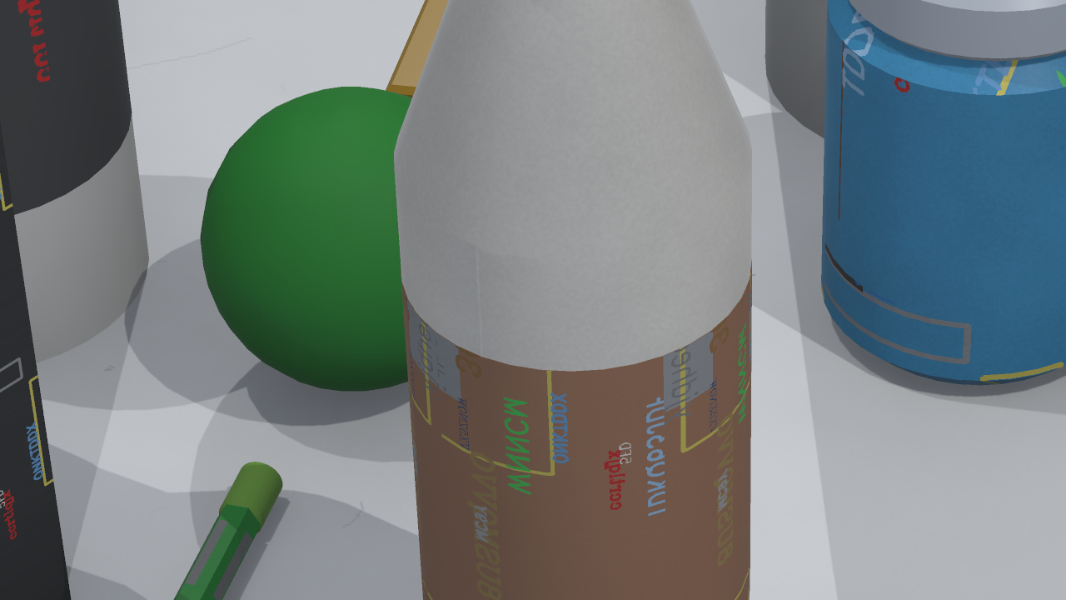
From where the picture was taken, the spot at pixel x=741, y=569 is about 642 mm away.
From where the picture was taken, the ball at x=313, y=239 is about 729 mm away.
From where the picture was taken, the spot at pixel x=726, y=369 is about 607 mm away.
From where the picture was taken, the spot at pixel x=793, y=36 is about 835 mm away.
